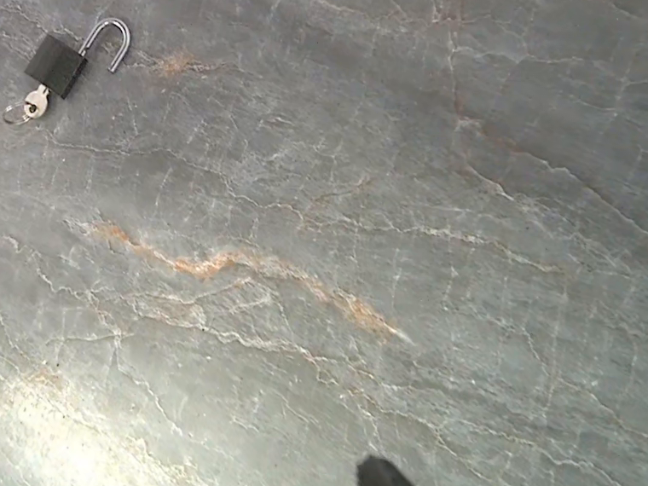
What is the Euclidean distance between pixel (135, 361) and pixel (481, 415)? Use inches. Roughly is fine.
7 inches or so.
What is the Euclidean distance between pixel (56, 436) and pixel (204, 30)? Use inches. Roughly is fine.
9 inches or so.
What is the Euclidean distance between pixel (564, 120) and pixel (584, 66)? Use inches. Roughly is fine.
1 inch or so.
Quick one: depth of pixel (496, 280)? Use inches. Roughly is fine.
Estimated at 12 inches.
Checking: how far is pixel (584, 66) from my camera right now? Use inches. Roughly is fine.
Looks like 12 inches.
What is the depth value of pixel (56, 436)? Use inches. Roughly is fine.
12 inches, roughly.
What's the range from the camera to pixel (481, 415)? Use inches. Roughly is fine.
That's 12 inches.
